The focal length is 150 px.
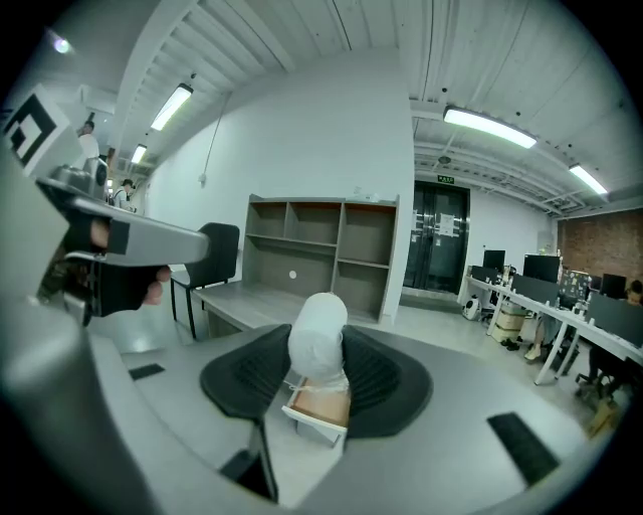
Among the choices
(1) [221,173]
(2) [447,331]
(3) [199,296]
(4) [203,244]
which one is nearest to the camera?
(4) [203,244]

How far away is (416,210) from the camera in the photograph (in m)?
2.822

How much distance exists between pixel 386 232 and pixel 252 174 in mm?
1051

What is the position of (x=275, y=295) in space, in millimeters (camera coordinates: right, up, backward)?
(-274, -247, -881)

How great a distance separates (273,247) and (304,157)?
0.635 metres

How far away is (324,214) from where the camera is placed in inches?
34.04

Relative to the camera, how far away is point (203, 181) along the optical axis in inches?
51.51

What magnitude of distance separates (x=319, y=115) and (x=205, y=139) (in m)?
1.588

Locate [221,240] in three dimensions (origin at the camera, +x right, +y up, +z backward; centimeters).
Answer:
(-64.6, 8.9, -87.9)

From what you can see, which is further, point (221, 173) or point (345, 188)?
point (221, 173)

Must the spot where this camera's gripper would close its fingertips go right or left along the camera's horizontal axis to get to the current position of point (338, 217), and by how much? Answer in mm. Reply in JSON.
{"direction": "right", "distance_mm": 104}

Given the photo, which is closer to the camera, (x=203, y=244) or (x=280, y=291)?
(x=203, y=244)

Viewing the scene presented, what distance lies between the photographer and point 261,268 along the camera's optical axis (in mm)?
1049

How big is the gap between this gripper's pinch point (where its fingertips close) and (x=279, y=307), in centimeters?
68.8

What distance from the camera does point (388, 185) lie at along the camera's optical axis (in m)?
0.722

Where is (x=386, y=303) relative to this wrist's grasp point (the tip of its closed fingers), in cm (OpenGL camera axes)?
(36.4, -21.2, -65.9)

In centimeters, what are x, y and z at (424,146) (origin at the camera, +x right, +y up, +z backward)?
(152.0, 158.8, -167.4)

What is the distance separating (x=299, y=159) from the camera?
890mm

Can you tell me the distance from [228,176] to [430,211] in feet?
11.513

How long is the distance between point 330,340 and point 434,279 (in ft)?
11.872

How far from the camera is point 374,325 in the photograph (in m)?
0.643

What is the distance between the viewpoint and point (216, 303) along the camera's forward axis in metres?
0.633

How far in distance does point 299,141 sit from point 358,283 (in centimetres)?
99.3

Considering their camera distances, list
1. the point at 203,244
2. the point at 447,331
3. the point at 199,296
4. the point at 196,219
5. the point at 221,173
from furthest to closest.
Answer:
the point at 447,331 → the point at 196,219 → the point at 221,173 → the point at 199,296 → the point at 203,244

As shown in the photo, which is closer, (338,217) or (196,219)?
(338,217)

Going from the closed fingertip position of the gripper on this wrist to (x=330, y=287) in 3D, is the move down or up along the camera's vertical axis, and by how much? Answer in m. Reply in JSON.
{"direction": "down", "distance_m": 0.138}

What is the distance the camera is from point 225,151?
1167 mm
